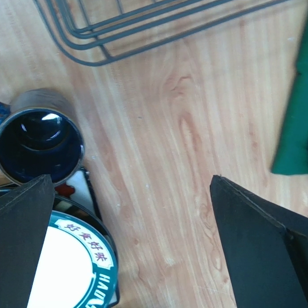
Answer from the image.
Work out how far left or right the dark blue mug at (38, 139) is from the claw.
left: 8.5 centimetres

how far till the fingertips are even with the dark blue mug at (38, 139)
about 8.5 centimetres

